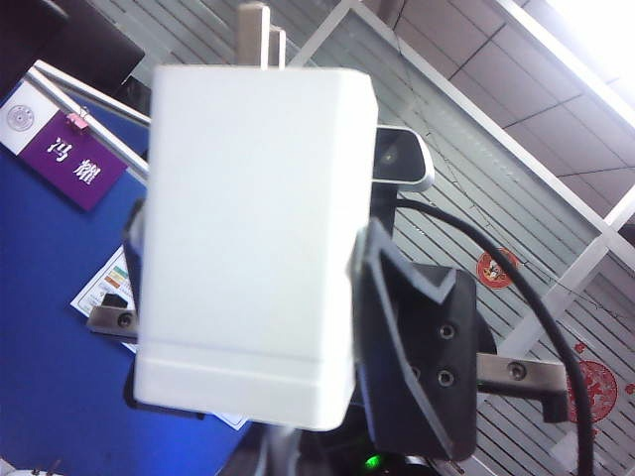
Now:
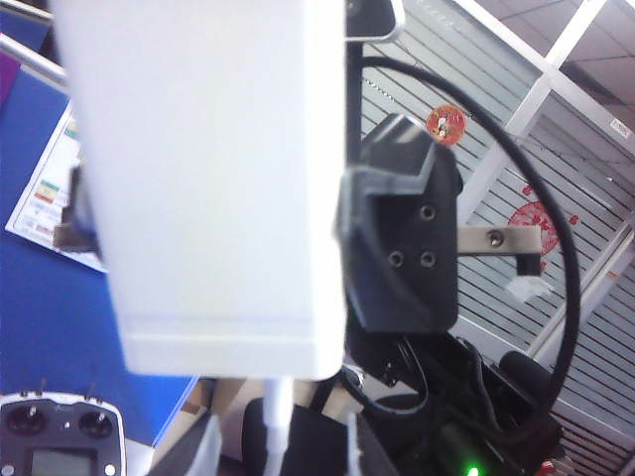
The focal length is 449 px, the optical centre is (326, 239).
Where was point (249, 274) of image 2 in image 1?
moved
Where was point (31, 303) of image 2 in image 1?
[70, 380]
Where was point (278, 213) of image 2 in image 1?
moved
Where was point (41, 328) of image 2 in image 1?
[71, 407]
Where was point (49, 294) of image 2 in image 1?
[89, 373]
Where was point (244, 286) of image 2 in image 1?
moved
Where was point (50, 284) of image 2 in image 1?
[93, 363]
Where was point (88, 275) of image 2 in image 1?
[130, 361]
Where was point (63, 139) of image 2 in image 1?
hidden
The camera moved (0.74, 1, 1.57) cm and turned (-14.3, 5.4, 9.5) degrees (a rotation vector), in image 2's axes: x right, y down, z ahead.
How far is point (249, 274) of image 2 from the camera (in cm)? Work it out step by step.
Same point in image 1: it moved, so can't triangulate
Depth ≈ 7.9 cm
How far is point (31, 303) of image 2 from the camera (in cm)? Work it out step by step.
Same point in image 1: (70, 380)
Lens distortion: small
With the camera's turn undone = (70, 380) rotated by (14.3, -5.4, -9.5) degrees = (46, 311)
Parallax in x = 46 - 31 = 15 px
Pixels from centre = 46 - 326 = -280 px
Depth = (focal length · move right - pixels from centre · move ahead) / parallax = (449 · 0.74 - (-280) · 1.57) / 15 = (332.26 - (-439.6)) / 15 = 771.86 / 15 = 51.5 cm
